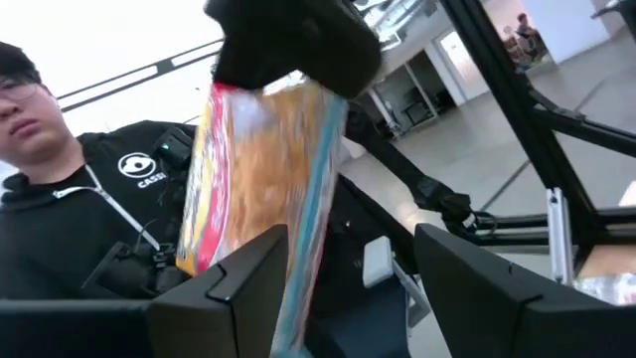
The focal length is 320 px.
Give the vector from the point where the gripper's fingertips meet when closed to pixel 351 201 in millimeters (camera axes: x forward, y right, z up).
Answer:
(1158, 115, -64)

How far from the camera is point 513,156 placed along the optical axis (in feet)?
10.055

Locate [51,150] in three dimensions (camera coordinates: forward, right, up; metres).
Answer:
(0.668, -0.567, 0.063)

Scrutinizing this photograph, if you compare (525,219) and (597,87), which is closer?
(525,219)

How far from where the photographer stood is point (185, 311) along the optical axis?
0.141 ft

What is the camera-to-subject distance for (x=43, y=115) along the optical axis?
649 mm

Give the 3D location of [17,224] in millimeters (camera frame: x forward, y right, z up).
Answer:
(655, -626, -91)

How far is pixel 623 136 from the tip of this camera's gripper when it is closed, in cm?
47.2

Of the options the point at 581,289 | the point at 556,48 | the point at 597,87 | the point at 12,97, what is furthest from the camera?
the point at 556,48

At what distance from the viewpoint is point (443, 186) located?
2.239 ft

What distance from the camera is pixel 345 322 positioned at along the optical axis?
1.264m

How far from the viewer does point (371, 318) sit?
1204 millimetres

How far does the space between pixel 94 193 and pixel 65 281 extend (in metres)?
0.187

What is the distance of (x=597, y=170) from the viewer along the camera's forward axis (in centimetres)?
212.7

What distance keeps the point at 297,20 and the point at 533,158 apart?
521mm

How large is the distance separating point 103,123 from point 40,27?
1.003 meters

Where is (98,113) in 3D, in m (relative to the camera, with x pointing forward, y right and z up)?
(3.487, -2.430, 0.733)

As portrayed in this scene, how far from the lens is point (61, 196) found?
68.2cm

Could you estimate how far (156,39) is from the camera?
350.5cm

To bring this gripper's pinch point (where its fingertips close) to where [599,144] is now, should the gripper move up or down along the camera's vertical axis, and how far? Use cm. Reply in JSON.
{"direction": "up", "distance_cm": 6.5}

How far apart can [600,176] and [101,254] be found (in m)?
2.683

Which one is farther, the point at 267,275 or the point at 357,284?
the point at 357,284

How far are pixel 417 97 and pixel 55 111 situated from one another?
5.672 metres

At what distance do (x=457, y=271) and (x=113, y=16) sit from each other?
4.126 metres

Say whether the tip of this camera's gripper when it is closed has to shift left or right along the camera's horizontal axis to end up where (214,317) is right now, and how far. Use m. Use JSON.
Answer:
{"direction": "left", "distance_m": 0.027}

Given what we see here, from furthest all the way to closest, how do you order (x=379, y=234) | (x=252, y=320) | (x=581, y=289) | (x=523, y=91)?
(x=379, y=234) → (x=523, y=91) → (x=581, y=289) → (x=252, y=320)

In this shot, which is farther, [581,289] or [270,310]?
[581,289]
